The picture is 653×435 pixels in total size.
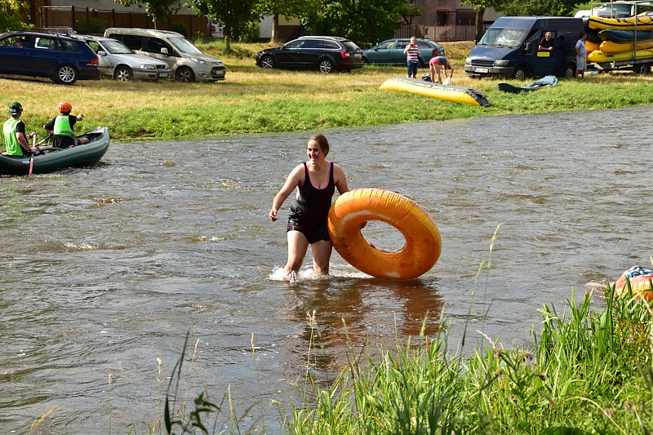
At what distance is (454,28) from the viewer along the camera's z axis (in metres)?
68.1

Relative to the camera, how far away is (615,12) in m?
46.1

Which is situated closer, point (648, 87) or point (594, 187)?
point (594, 187)

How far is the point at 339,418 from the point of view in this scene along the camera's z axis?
5.14 m

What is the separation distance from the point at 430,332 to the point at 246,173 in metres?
9.60

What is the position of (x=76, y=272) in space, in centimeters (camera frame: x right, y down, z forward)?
(-259, 57, 991)

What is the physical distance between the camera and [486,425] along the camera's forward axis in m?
3.87

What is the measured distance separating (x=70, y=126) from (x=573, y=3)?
51896 mm

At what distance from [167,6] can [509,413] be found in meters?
38.1

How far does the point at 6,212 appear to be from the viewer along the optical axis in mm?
13195

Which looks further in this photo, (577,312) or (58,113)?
(58,113)

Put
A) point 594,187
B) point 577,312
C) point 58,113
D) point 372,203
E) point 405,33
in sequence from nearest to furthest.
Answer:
point 577,312 → point 372,203 → point 594,187 → point 58,113 → point 405,33

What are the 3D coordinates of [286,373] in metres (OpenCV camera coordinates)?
(-0.28, 1.10, 6.75)

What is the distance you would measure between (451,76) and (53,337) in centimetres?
2921

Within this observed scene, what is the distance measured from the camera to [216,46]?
47.4 metres

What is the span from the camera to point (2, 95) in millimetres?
24891

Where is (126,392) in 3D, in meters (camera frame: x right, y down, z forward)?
(-1.35, 1.17, 6.42)

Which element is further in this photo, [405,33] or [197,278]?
[405,33]

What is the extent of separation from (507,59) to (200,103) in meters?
13.0

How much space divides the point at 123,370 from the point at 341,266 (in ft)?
12.9

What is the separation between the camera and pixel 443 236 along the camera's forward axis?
459 inches

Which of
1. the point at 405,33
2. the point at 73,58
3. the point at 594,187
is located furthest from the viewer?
the point at 405,33

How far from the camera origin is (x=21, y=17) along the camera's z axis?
42.0 meters
